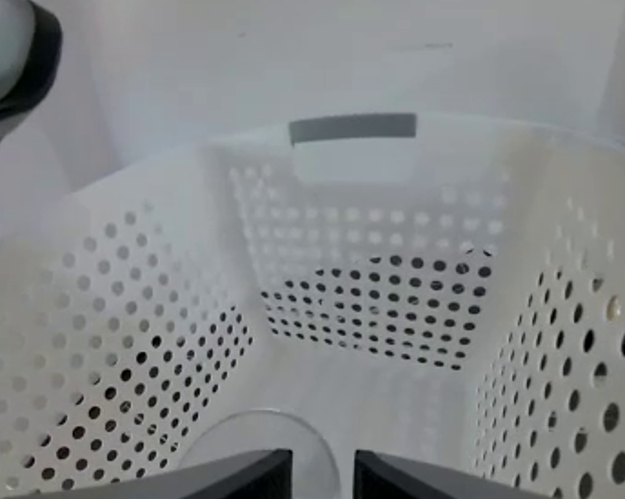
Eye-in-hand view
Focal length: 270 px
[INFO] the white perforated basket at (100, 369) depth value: 13.6 cm
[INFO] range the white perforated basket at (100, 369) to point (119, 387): 1.9 cm
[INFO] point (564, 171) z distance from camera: 11.0 cm
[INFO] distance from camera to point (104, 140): 66.8 cm
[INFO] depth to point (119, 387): 14.4 cm
